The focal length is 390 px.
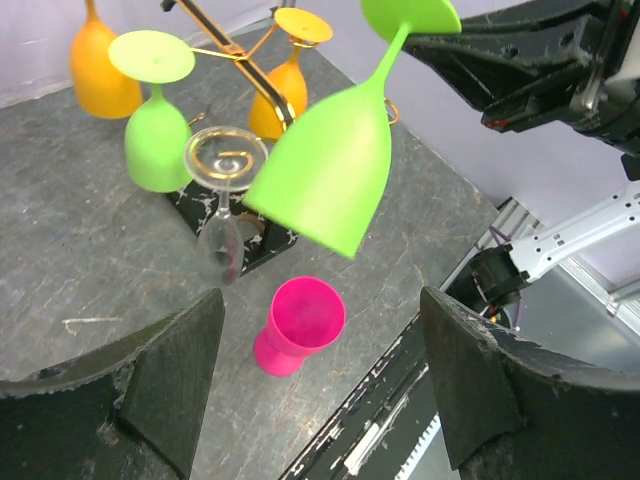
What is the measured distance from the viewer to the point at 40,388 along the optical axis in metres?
0.056

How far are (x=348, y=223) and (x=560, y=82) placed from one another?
0.148 m

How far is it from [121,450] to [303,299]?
40.7 centimetres

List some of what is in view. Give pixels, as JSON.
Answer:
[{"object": "glass", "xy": [330, 170]}]

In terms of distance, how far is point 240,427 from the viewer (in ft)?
1.637

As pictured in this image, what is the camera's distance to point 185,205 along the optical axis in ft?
2.001

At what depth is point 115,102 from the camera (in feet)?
1.659

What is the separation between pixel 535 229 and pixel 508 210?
0.072 m

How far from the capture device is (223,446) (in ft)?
1.584

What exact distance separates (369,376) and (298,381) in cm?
11.0

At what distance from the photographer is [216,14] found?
835mm

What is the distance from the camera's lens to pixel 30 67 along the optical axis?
611mm

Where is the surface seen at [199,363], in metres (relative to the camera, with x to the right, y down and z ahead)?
(-0.038, 0.037, 0.116)

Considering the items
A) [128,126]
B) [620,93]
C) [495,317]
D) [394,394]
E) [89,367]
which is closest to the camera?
[89,367]

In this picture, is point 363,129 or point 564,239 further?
point 564,239

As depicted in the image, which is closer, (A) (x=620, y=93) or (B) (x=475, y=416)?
(B) (x=475, y=416)

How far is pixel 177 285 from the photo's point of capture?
564 mm

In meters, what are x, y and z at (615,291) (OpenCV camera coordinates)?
(0.614, 0.110, 0.819)
